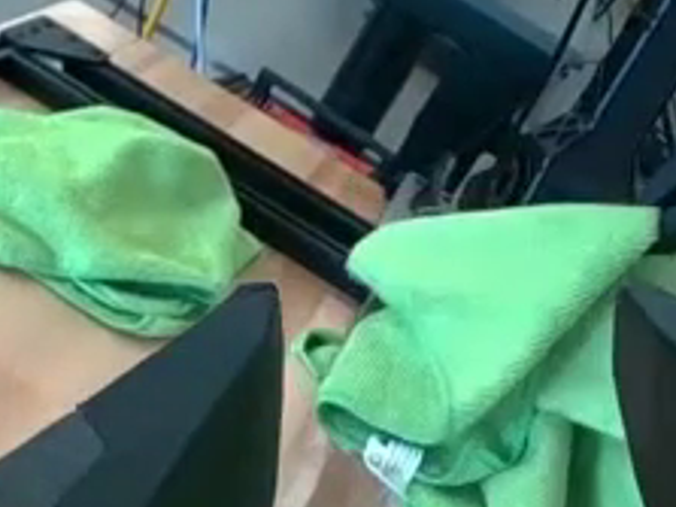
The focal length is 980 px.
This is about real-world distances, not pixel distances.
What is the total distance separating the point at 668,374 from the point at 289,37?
326.4 cm

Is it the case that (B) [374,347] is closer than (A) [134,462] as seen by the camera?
No

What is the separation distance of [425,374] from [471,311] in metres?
0.030

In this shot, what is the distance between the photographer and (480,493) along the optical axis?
1.245 feet

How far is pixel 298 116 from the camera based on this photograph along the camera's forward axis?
1.943m

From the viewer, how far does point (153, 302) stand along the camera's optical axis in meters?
0.548

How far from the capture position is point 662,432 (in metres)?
0.094

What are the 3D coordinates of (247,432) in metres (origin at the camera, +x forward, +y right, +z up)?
(0.087, -0.008, -0.015)

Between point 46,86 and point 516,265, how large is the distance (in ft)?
1.360

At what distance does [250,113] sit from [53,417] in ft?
1.339

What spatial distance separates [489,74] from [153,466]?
91.0cm

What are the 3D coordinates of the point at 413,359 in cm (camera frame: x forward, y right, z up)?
(37.7, 2.9, -3.9)

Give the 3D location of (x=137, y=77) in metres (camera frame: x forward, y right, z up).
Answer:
(0.781, -0.160, 0.141)

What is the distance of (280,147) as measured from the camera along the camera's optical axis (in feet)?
2.637

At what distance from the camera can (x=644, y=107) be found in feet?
1.911

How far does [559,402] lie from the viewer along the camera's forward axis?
1.227ft

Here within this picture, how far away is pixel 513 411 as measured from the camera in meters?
0.377

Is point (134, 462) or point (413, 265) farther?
point (413, 265)

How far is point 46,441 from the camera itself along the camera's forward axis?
0.072 meters

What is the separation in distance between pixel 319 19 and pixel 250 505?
3546mm
